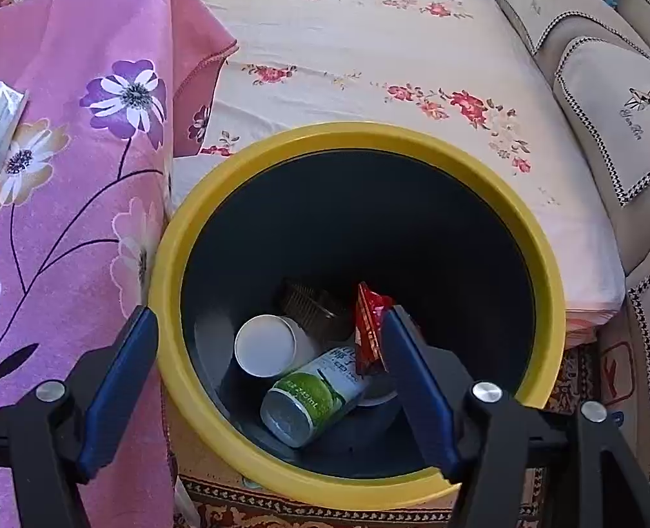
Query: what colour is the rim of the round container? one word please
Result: yellow
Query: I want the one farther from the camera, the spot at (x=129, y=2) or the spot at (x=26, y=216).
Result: The farther one is the spot at (x=129, y=2).
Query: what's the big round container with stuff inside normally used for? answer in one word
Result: trash
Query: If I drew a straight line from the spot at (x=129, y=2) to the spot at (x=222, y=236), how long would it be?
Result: 21.5 cm or so.
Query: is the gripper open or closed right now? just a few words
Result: it's open
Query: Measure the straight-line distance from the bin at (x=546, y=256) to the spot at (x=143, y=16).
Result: 32.8 cm
